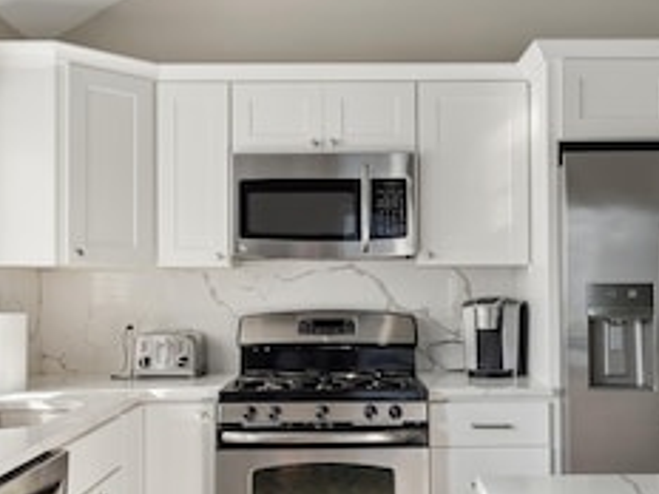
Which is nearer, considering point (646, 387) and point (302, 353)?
point (646, 387)

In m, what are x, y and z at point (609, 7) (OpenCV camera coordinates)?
(1.21, -1.03, 3.92)

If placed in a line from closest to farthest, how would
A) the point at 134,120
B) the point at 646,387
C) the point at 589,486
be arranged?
the point at 589,486, the point at 646,387, the point at 134,120

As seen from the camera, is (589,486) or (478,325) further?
(478,325)

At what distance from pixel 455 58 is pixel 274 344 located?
4.70ft

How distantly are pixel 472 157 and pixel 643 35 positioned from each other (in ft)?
3.27

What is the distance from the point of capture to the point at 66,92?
3.47 meters

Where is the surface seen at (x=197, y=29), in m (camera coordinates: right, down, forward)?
(-0.54, -0.91, 4.02)

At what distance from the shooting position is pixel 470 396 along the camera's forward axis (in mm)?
3291

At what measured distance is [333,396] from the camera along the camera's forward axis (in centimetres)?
328

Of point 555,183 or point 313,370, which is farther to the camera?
point 313,370

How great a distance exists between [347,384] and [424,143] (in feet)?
3.21

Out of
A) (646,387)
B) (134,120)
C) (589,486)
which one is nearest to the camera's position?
(589,486)

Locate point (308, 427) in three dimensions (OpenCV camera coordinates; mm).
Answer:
(-65, 636, 3275)

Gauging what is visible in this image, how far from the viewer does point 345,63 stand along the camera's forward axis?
384 cm

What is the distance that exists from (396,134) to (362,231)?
399 mm

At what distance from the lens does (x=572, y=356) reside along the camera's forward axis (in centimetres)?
313

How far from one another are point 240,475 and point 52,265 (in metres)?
1.01

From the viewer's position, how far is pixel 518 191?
11.8 ft

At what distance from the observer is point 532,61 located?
3.44 meters

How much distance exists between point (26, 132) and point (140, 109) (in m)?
0.43

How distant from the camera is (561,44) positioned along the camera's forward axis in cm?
324

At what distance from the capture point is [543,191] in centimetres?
327
